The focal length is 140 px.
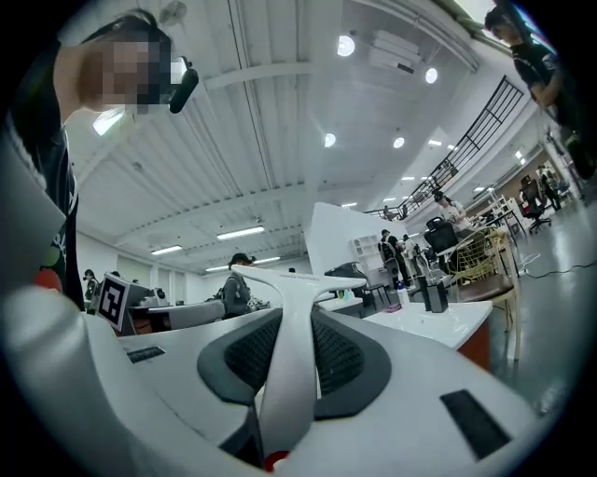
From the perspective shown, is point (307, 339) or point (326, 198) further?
point (326, 198)

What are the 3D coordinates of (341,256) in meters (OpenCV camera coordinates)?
(1.259, 0.547, 3.946)

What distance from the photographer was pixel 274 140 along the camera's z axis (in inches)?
63.97

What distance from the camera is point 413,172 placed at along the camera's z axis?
6.060 metres

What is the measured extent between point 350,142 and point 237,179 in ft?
16.182

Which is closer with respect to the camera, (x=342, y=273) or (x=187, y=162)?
(x=187, y=162)

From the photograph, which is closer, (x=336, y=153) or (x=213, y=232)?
(x=213, y=232)

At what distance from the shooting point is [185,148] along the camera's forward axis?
1.325 meters

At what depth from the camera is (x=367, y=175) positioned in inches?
265.08

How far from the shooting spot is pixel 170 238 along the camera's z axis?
309.2cm

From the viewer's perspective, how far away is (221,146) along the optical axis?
4.931ft

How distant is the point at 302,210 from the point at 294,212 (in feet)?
1.187

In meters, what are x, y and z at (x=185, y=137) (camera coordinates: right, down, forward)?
(-1.357, -1.208, 1.197)

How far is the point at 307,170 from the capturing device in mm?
1996

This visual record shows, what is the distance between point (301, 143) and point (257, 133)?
1.980 feet

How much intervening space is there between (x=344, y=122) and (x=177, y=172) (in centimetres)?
511.6

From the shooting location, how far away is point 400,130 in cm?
413.8
